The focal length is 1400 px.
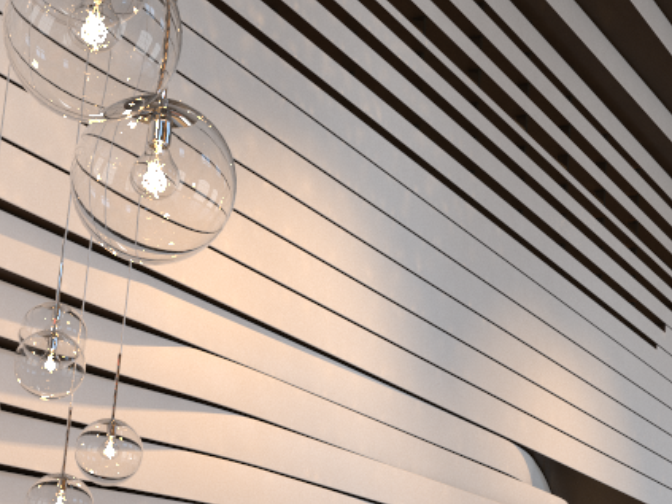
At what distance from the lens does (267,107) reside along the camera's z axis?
5476 mm

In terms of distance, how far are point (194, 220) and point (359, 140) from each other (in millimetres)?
4677

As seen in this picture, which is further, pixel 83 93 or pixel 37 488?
pixel 37 488

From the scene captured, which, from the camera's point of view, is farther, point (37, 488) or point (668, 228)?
point (668, 228)

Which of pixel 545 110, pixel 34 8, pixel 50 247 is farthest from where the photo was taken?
pixel 545 110

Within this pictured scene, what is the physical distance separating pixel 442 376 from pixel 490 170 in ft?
3.90

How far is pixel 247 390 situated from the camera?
5202 millimetres

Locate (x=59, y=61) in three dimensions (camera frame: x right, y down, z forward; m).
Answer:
(-0.25, -0.17, 1.32)

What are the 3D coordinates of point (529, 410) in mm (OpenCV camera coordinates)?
(1032, 839, 7401)

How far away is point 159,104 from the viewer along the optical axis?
1431 mm

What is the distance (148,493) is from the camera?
4895 mm

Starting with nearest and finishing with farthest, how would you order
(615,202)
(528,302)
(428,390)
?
(428,390) < (528,302) < (615,202)

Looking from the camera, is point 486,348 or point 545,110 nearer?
point 486,348

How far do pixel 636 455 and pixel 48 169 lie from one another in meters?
5.43

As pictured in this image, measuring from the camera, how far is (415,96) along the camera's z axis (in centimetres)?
654

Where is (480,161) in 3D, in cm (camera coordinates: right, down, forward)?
(72, -44, 709)

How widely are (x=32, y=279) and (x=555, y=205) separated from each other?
4290 mm

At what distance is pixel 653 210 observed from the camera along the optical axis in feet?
31.3

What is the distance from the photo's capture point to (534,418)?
7.45m

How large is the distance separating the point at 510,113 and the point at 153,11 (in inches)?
259

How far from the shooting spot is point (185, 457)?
494cm

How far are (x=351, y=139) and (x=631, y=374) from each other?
3546 millimetres

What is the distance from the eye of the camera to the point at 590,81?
8.60 m
